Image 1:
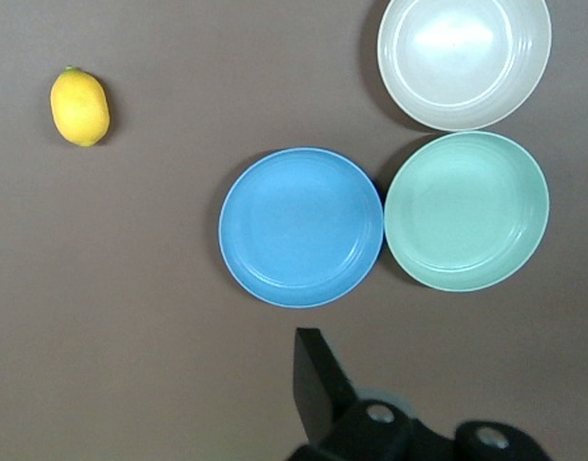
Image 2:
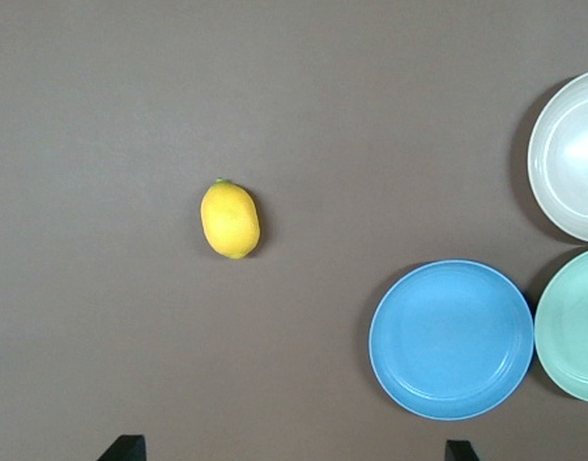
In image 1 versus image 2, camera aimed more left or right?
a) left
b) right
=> b) right
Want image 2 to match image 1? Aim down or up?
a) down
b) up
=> a) down
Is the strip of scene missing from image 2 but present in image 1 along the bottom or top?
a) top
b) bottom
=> b) bottom
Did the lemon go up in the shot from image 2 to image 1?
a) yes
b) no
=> a) yes
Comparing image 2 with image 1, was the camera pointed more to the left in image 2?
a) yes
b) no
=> a) yes
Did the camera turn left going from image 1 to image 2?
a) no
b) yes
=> b) yes
